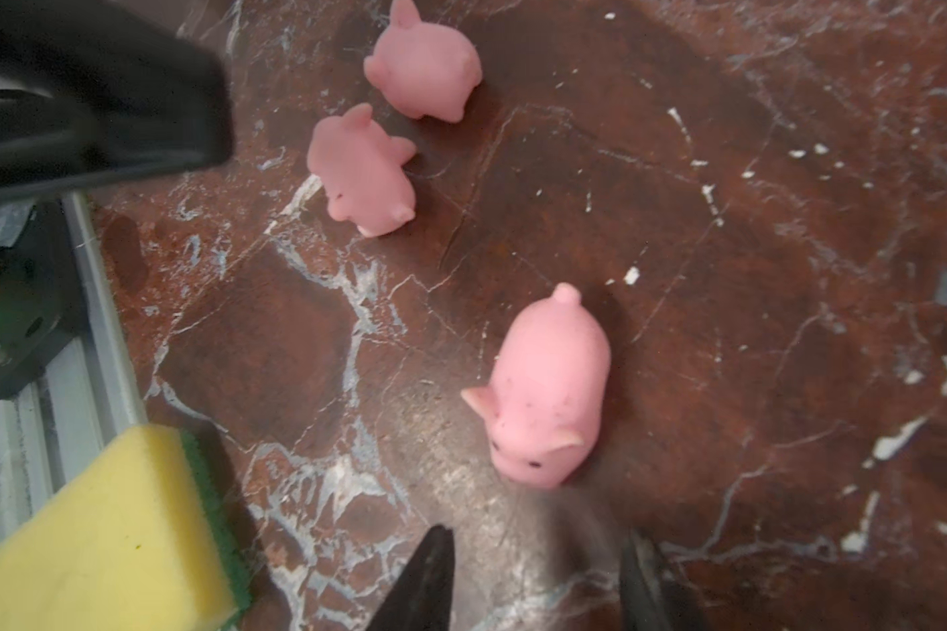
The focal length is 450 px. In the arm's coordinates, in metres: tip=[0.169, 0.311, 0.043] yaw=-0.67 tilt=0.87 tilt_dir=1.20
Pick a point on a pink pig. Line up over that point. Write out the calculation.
Pink pig: pixel (536, 406)
Spot straight below the gripper: (568, 525)
Offset right in the image ≈ 0.000 m
Offset up in the image ≈ 0.028 m
Image right, in the arm's axes = (cos(yaw), sin(yaw)) = (cos(-0.67), sin(-0.67)) = (0.784, -0.621)
Image up, in the arm's axes = (-sin(yaw), cos(yaw)) = (0.621, 0.784)
Move = offset right × image right + offset up × image up = 0.000 × (0.784, -0.621) + 0.028 × (0.621, 0.784) = (0.017, 0.022) m
Goal = tip + move = (0.169, 0.311) + (0.017, 0.022) = (0.186, 0.333) m
Length of the move = √(0.017² + 0.022²) = 0.028 m
Already lined up (within 0.02 m)? 0.028 ≥ 0.02, so no
